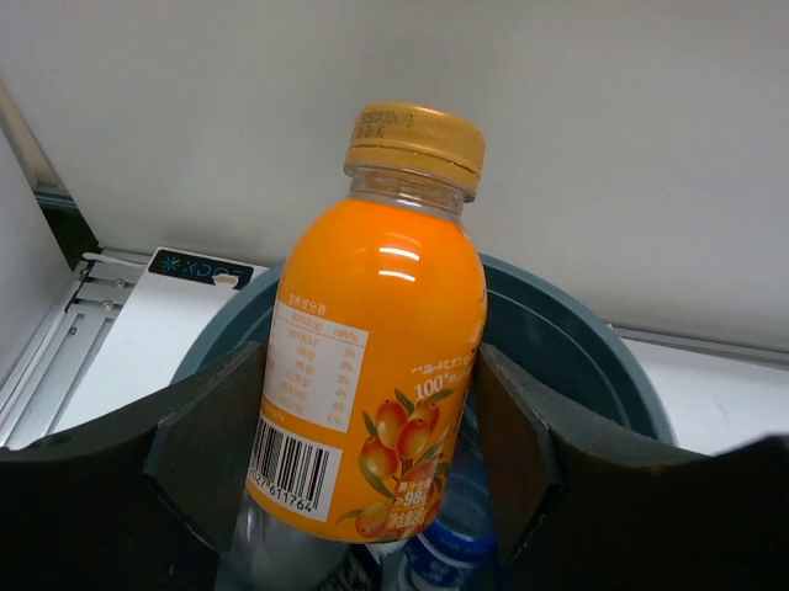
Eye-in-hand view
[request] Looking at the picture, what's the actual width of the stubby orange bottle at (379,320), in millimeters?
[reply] Close to 55 millimeters.
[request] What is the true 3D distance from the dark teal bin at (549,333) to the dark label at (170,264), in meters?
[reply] Looks like 0.428 meters.
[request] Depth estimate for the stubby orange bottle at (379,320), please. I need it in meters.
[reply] Maybe 0.114 meters.
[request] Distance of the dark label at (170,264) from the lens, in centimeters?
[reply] 53.4 centimeters from the camera.
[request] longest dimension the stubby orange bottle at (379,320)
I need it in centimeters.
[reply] 11.0 centimeters.
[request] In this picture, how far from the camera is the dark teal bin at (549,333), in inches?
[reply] Somewhere near 10.5 inches.
